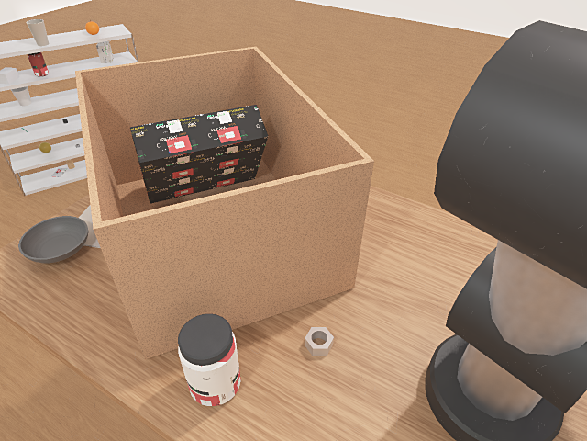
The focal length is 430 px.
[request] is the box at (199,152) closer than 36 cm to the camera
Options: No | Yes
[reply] No
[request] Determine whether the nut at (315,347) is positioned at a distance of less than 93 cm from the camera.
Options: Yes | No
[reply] Yes
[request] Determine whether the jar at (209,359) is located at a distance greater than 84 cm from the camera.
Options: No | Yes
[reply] No
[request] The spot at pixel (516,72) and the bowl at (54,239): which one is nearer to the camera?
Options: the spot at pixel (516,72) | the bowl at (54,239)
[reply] the spot at pixel (516,72)
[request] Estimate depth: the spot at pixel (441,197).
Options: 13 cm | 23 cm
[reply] 23 cm
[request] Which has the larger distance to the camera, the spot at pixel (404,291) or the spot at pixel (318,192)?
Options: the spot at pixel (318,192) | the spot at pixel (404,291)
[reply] the spot at pixel (404,291)
